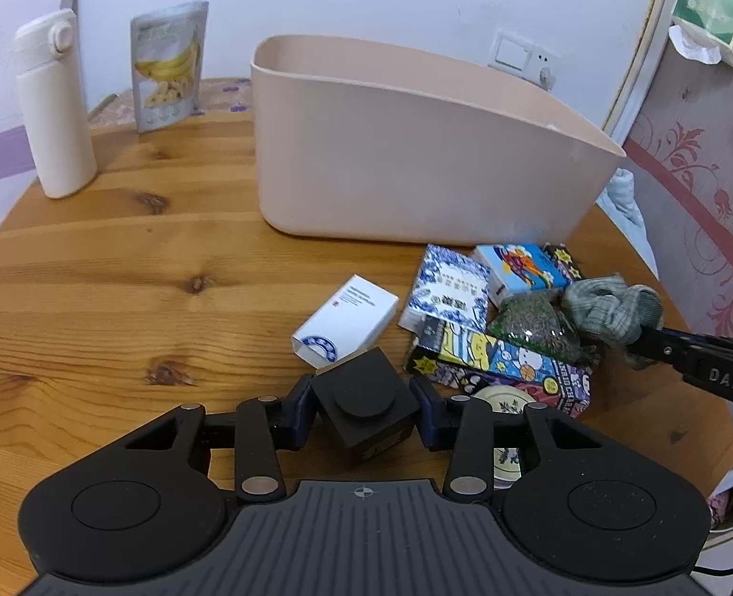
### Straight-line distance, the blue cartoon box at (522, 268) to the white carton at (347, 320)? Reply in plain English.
The distance from the blue cartoon box at (522, 268) to the white carton at (347, 320) is 13.7 centimetres.

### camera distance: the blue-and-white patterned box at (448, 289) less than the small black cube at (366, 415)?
no

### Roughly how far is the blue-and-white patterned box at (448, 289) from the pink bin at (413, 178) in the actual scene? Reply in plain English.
Taking depth into account, the blue-and-white patterned box at (448, 289) and the pink bin at (413, 178) are 7.2 centimetres apart.

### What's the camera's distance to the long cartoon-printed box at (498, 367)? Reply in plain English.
The camera is separated from the long cartoon-printed box at (498, 367) by 17.7 centimetres.

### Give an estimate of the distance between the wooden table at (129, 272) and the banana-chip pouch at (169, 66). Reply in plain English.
Going straight from the wooden table at (129, 272) to the banana-chip pouch at (169, 66) covers 28.1 centimetres.

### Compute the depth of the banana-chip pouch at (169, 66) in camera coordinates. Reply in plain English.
From the lens, the banana-chip pouch at (169, 66) is about 29.9 centimetres away.

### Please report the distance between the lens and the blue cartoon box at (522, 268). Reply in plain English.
In this image, the depth of the blue cartoon box at (522, 268) is roughly 23.9 centimetres.

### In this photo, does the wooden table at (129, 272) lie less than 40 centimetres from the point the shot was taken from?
yes

